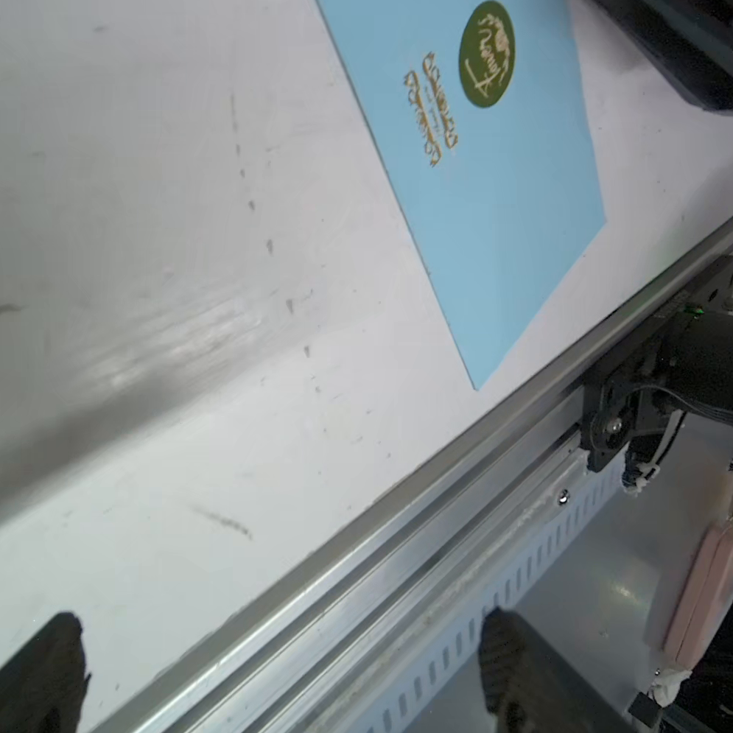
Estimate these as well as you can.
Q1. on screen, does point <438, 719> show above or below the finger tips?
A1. below

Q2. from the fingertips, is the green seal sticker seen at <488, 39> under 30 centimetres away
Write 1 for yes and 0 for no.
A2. 1

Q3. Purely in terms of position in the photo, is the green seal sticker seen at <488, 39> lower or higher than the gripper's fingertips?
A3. higher

